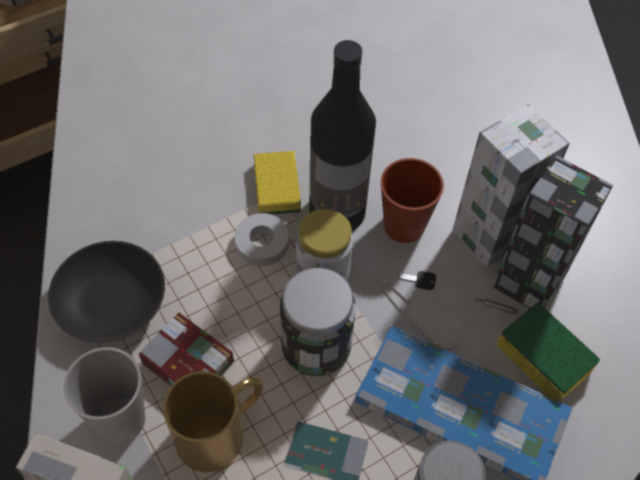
Checking the spot at column 312, row 19 against the bottle @ column 342, row 141, the farther from the camera turns out to be the spot at column 312, row 19.
The estimated distance from the box @ column 184, row 351 to the spot at column 82, row 51 is 53.8 centimetres.
The box @ column 184, row 351 lies at roughly 102.7 centimetres from the camera.
The depth at the mug @ column 206, row 416 is 101.4 centimetres.
